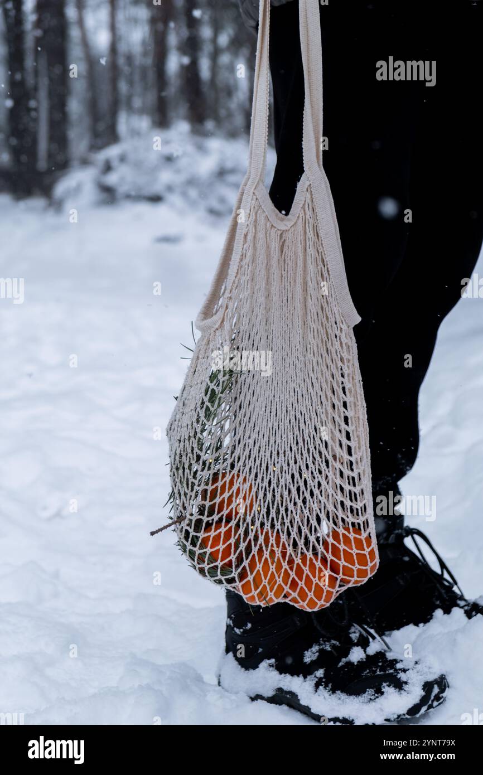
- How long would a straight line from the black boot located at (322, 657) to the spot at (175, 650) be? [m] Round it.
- about 0.24 meters
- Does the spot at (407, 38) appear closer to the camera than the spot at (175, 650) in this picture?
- yes
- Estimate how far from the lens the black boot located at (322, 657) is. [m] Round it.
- about 1.13 meters
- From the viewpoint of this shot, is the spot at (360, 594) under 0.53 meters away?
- no
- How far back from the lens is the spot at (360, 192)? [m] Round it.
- about 1.06 meters
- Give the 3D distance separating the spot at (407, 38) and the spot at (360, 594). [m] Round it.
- about 0.65 meters
